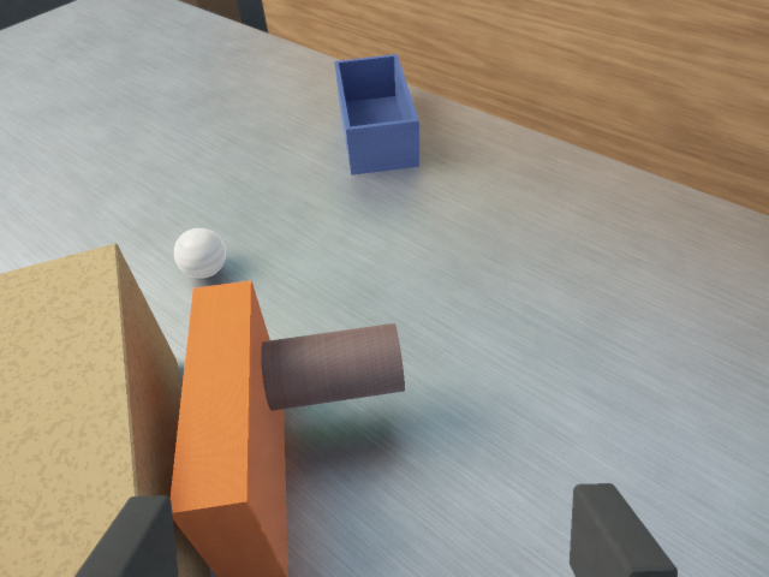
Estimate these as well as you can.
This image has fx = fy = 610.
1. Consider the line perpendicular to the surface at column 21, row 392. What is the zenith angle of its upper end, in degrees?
About 0 degrees.
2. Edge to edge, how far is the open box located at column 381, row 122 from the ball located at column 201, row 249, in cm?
About 11 cm.
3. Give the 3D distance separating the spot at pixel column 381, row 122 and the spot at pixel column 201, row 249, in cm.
About 20 cm.
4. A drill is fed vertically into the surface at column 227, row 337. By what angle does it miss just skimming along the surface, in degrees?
About 90 degrees.
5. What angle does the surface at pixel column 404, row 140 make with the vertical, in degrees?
About 0 degrees.
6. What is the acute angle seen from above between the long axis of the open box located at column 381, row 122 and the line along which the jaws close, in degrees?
About 84 degrees.
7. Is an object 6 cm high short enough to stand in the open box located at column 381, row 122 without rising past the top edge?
No.
